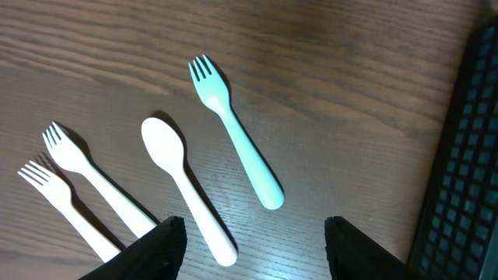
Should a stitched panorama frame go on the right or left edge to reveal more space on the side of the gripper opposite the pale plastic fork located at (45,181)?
right

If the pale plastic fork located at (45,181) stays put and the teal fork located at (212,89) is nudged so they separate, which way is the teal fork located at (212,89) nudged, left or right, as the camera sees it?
right

